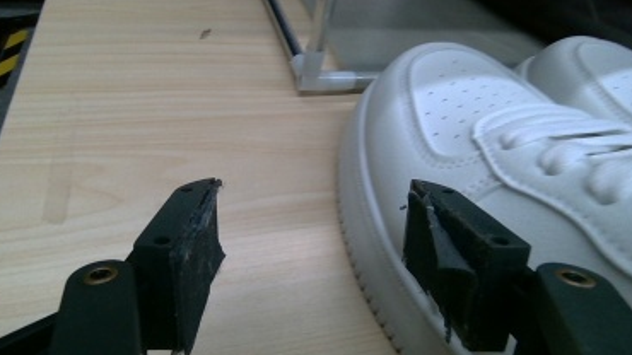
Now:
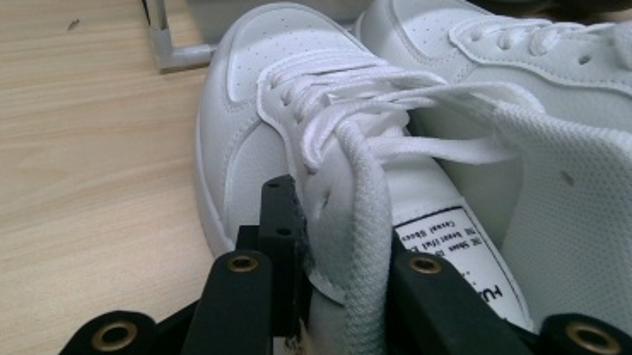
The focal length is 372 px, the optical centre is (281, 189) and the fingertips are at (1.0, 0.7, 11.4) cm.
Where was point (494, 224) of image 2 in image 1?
out of view
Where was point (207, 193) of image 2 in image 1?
[388, 244]
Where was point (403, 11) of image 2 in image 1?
[595, 65]
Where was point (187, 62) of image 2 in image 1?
[330, 87]
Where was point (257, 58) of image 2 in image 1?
[449, 106]
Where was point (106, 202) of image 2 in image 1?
[258, 230]
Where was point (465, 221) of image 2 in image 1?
out of view
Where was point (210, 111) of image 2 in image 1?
[401, 161]
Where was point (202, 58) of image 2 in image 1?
[344, 86]
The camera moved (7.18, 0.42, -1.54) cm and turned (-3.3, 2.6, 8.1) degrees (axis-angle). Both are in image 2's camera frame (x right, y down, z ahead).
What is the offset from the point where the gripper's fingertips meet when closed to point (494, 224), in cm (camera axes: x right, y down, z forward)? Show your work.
Same point in image 1: out of view, so can't triangulate
Estimated depth ≈ 11.5 cm
Right of the camera = (x − centre x) × depth / focal length = (494 − 281) × 11.5 / 372 = 6.6 cm
Down from the camera = (y − centre y) × depth / focal length = (224 − 189) × 11.5 / 372 = 1.1 cm
Offset = (right, down, depth) − fingertips = (6.6, 1.1, 11.5) − (1.0, 0.7, 11.4) = (5.6, 0.4, 0.1) cm
Would the fingertips close on that exact spot? no
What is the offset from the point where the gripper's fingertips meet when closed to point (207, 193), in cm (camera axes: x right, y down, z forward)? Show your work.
Same point in image 1: (388, 244)
Lens distortion: small
Corrected for the turn = (388, 244) rotated by (3.3, -2.6, -8.1) degrees = (374, 208)
Disparity in x = 374 − 207 = 167 px
Pixels from centre = 374 − 281 = 93 px
Depth = (focal length × move right − pixels from centre × move ahead) / disparity = (372 × 7.18 − 93 × (-1.54)) / 167 = (2670.96 − (-143.22)) / 167 = 2814.18 / 167 = 16.9 cm
Right of the camera = (x − centre x) × depth / focal length = (207 − 281) × 16.9 / 372 = -3.4 cm
Down from the camera = (y − centre y) × depth / focal length = (193 − 189) × 16.9 / 372 = 0.2 cm
Offset = (right, down, depth) − fingertips = (-3.4, 0.2, 16.9) − (1.0, 0.7, 11.4) = (-4.4, -0.5, 5.5) cm
Would the fingertips close on that exact spot? no
